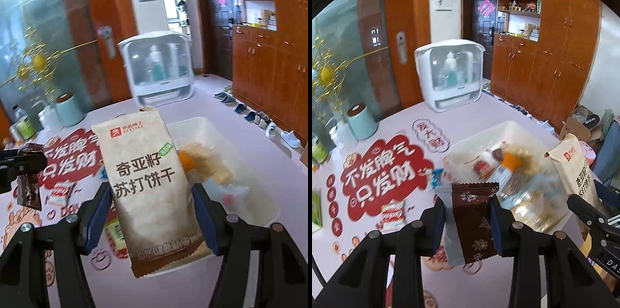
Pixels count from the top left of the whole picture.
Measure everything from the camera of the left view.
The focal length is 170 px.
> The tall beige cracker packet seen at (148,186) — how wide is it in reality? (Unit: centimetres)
5 centimetres
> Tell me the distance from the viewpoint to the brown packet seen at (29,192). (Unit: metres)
0.14 metres
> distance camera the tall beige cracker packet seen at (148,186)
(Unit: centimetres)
11 centimetres
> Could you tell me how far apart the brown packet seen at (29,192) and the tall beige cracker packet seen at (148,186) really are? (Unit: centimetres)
14 centimetres
